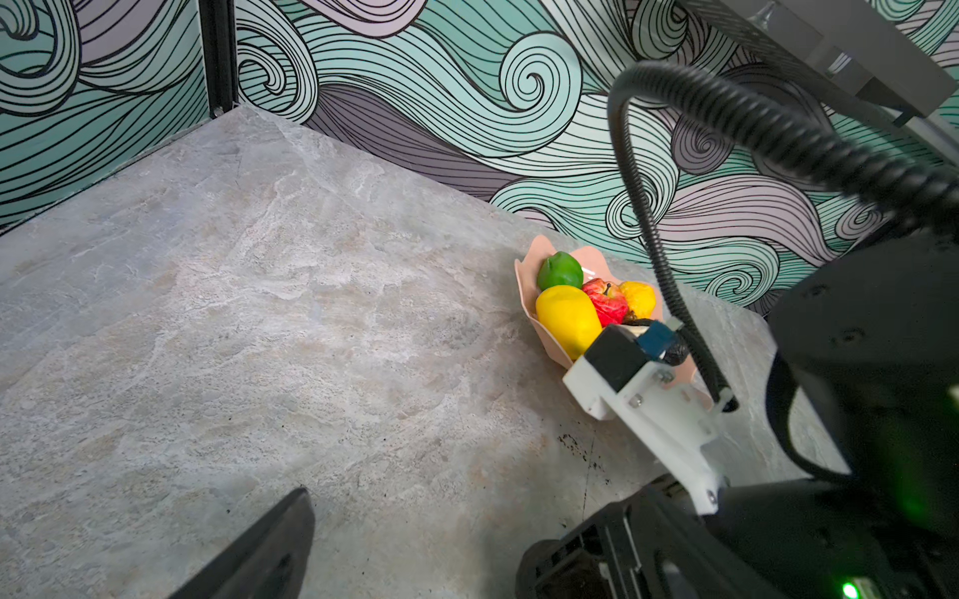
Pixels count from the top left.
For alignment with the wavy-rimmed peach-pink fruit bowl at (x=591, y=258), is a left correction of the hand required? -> No.
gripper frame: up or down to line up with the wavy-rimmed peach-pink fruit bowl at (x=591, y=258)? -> down
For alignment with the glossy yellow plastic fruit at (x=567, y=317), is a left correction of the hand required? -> No.
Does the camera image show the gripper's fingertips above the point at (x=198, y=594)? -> Yes.
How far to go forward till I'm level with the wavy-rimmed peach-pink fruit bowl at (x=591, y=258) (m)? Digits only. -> 0.397
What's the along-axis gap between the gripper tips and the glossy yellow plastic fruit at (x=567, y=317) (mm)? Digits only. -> 232
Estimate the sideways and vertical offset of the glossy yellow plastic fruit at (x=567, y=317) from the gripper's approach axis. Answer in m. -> right: 0.098, down: 0.070
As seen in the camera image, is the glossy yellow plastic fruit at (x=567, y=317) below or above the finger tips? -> Above.
